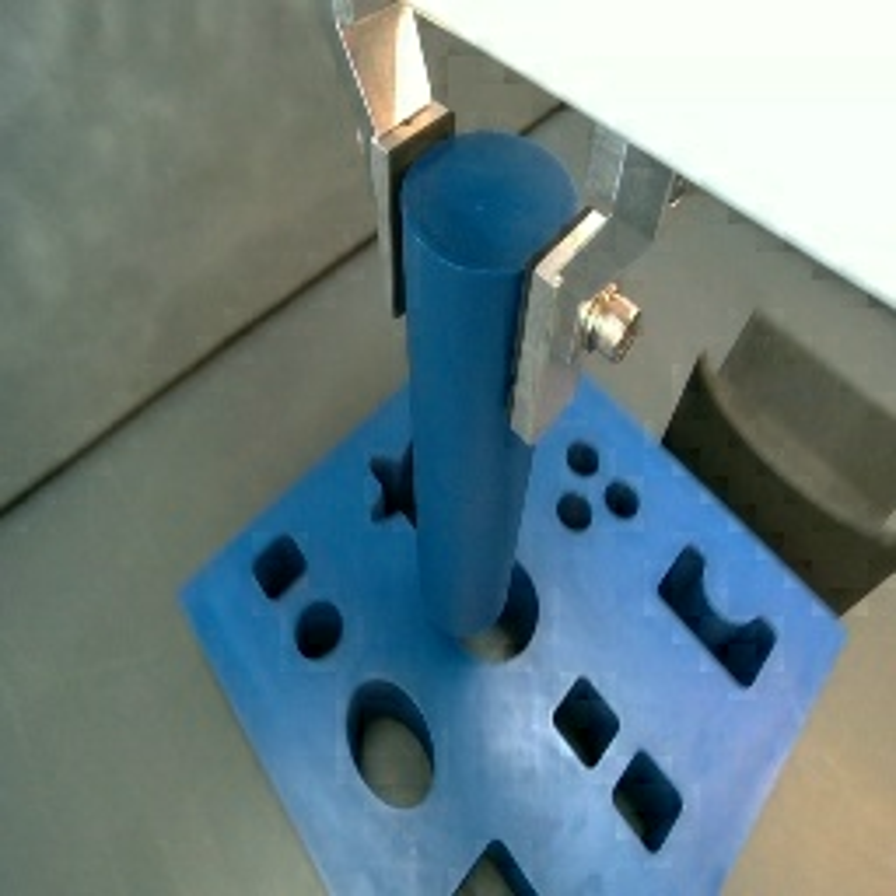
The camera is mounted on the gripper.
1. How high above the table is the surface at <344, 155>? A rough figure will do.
4 cm.
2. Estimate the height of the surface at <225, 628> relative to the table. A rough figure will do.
5 cm.
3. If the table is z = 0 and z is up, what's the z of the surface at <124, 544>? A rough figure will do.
0 cm.
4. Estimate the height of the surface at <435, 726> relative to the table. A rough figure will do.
5 cm.
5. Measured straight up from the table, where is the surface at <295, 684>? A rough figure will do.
5 cm.
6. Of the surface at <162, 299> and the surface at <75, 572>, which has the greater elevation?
The surface at <162, 299>.
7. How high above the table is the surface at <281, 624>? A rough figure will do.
5 cm.
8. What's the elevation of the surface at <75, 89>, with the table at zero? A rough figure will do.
12 cm.
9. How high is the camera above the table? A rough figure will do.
30 cm.
